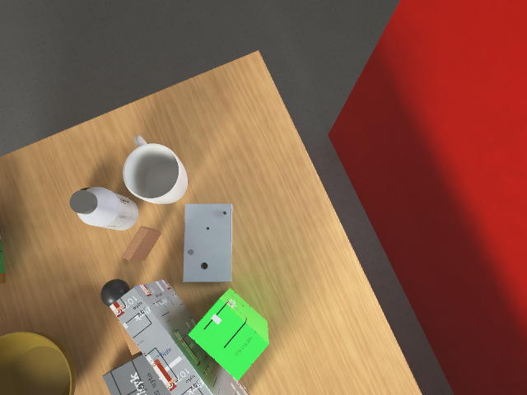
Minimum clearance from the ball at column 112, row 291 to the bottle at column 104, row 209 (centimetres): 7.6
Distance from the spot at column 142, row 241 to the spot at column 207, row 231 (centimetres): 10.1
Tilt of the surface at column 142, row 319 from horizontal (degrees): 0
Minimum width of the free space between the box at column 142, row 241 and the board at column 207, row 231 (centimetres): 4.0
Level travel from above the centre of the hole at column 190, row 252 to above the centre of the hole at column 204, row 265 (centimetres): 3.0
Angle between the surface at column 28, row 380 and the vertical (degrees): 90
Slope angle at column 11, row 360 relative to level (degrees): 46
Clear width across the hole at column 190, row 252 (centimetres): 0.9
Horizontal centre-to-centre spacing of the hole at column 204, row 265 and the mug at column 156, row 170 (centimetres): 15.0
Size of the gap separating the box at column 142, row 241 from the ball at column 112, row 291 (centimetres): 4.0
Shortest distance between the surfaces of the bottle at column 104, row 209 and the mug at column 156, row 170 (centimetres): 1.9
